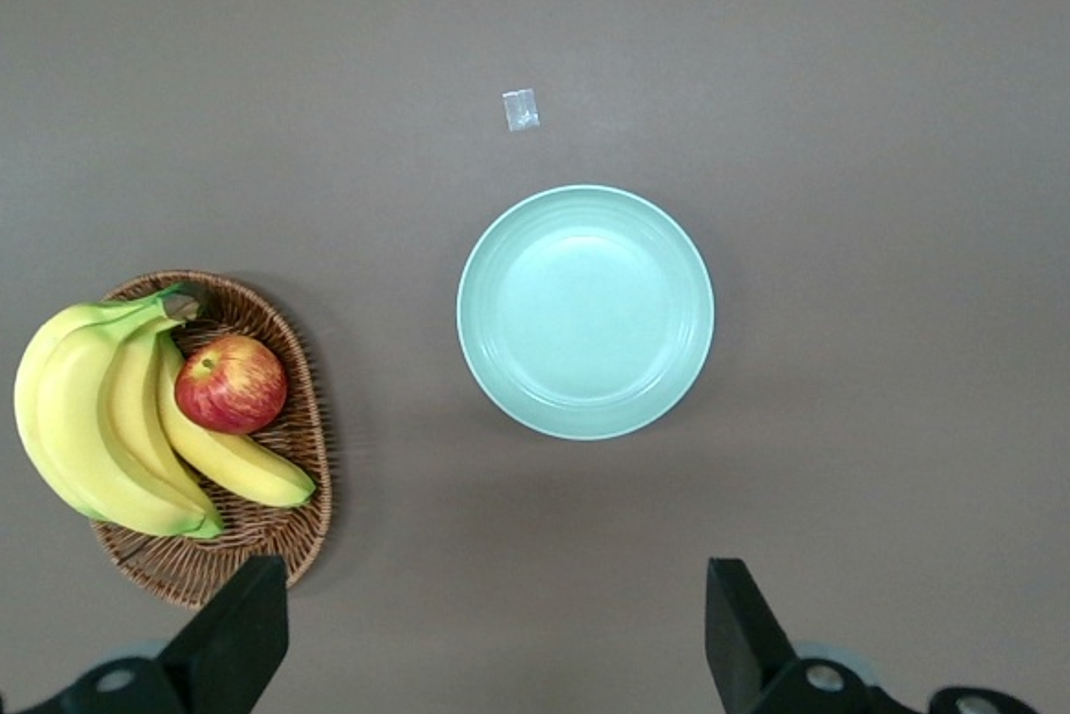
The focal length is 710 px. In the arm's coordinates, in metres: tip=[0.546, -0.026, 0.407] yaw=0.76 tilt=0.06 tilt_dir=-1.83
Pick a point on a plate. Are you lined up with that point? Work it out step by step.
Plate: at (584, 300)
Going straight down, the gripper lands at: (558, 319)
Error right in the image ≈ 0.021 m
Error up in the image ≈ 0.015 m
Image right, in the arm's axes = (cos(yaw), sin(yaw)) = (cos(0.76), sin(0.76)) = (0.725, 0.689)
Image up, in the arm's axes = (-sin(yaw), cos(yaw)) = (-0.689, 0.725)
Move = error right × image right + error up × image up = 0.021 × (0.725, 0.689) + 0.015 × (-0.689, 0.725) = (0.005, 0.025) m
Goal = tip + move = (0.546, -0.026) + (0.005, 0.025) = (0.551, -0.001) m
Length of the move = √(0.005² + 0.025²) = 0.025 m
Lined up (within 0.02 m)? 0.025 ≥ 0.02, so no
